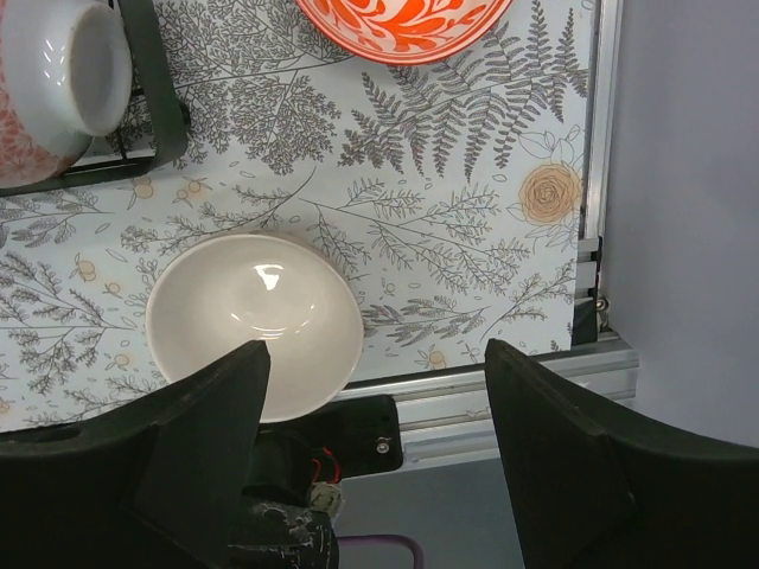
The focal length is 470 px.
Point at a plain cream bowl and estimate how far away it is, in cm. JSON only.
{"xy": [235, 289], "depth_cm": 30.8}
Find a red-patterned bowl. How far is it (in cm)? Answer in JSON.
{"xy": [399, 32], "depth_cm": 23.3}
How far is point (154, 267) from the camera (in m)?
0.299
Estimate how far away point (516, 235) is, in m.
0.313
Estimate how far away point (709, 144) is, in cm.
25.1
